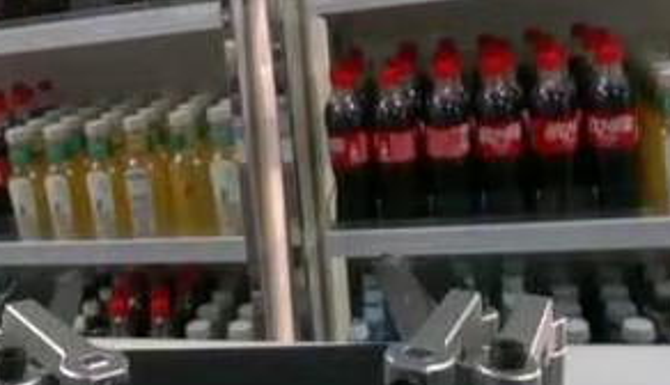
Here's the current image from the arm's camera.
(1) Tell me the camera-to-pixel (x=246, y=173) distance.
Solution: ~103.8 cm
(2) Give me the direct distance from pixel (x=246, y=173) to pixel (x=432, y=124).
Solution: ~27.1 cm
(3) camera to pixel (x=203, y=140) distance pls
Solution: ~118.0 cm
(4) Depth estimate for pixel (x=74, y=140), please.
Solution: ~121.8 cm
